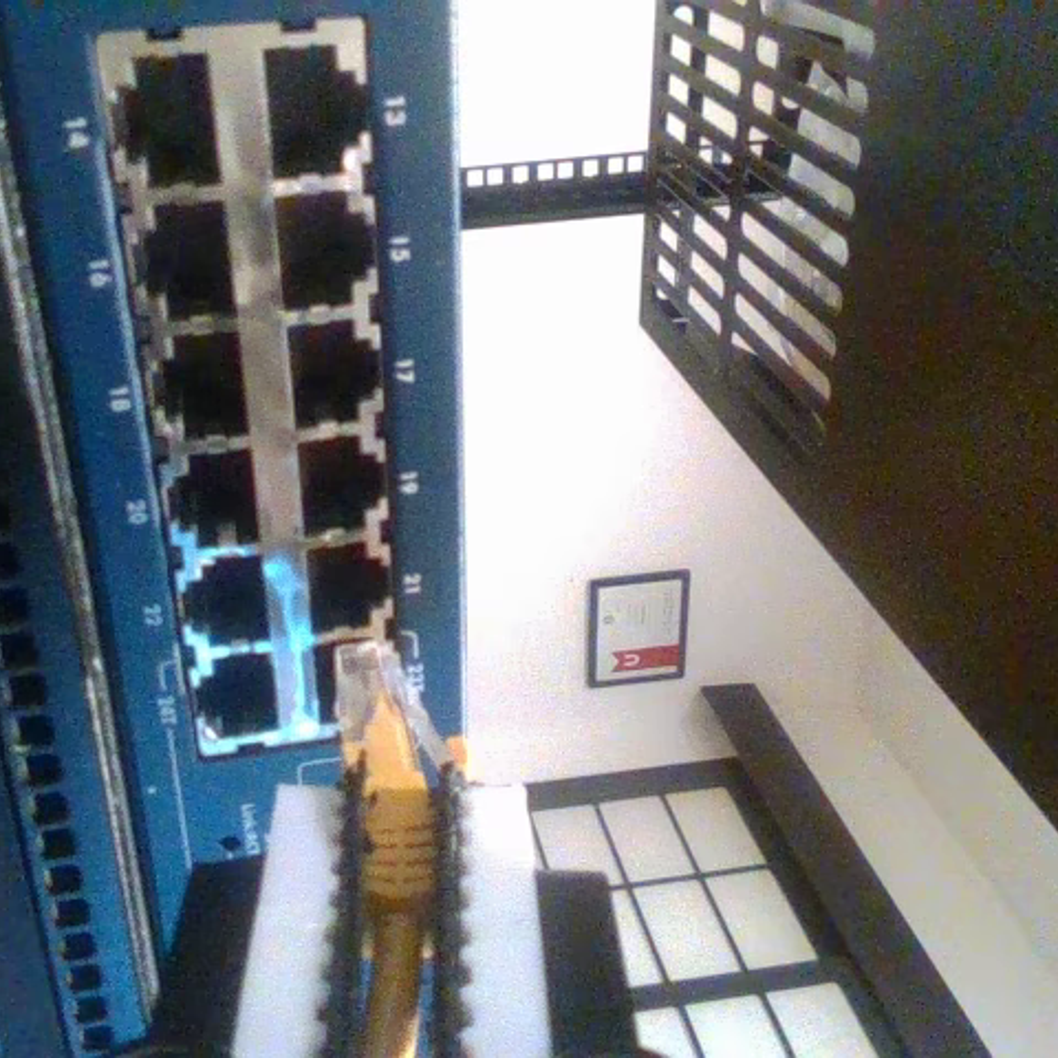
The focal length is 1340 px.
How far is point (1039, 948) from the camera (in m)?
3.97
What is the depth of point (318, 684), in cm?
16.4
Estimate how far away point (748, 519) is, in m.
4.54
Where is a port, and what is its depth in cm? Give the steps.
Position in the image: (316, 98)
Edges: (313, 48), (324, 173)
Size in the image = sqrt((324 - 313)**2 + (173 - 48)**2) = 125 px
True size ~ 1.2 cm
Depth = focal length * true size / size in the image = 1340 * 1.2 / 125 = 12.9 cm
